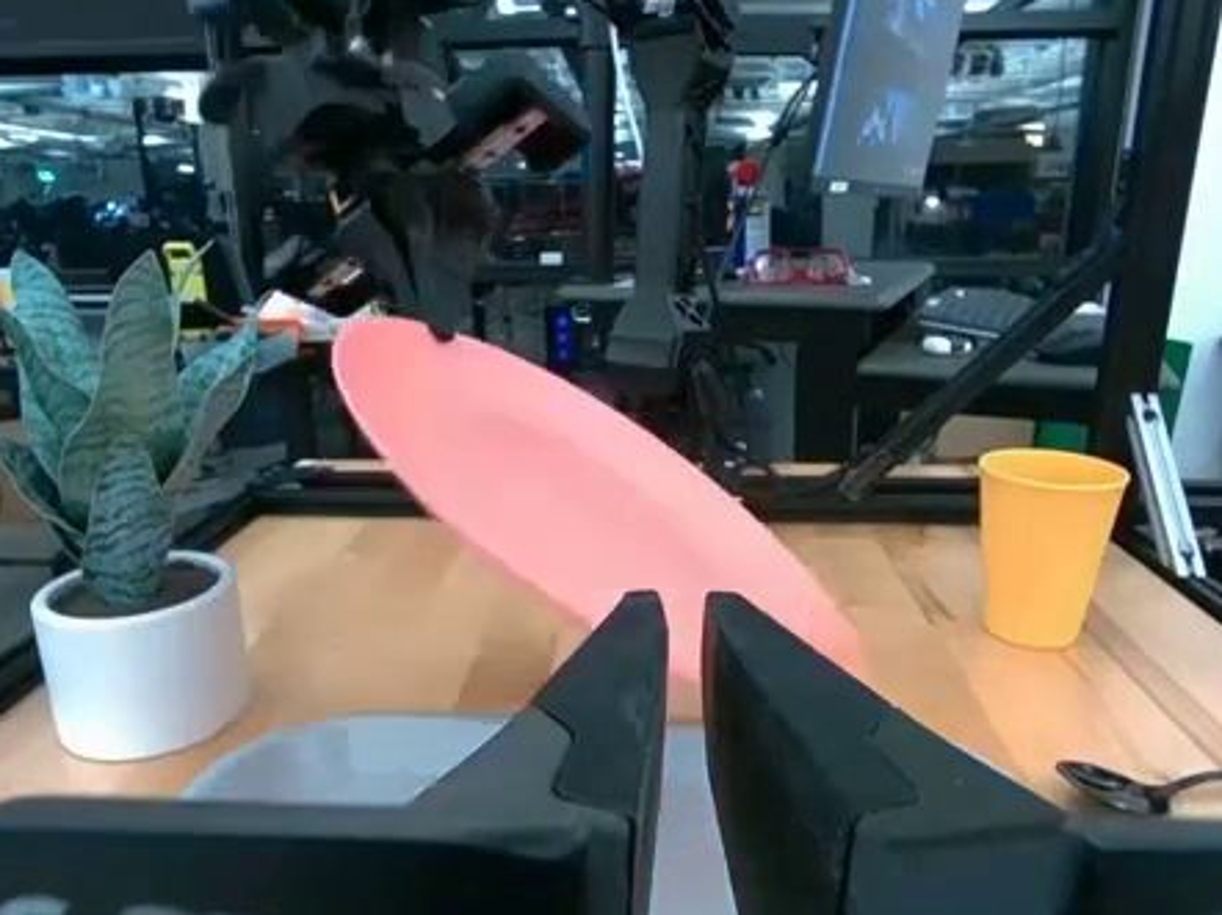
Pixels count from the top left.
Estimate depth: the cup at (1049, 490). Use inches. Seen from the camera, the cup at (1049, 490) lies at a depth of 20.0 in.
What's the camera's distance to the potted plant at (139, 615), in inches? The distance from the camera to the potted plant at (139, 615) is 16.4 in.
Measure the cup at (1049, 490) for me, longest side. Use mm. The longest measurement of the cup at (1049, 490) is around 126 mm.
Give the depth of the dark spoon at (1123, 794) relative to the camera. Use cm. The camera sees the dark spoon at (1123, 794) at a depth of 39.9 cm.
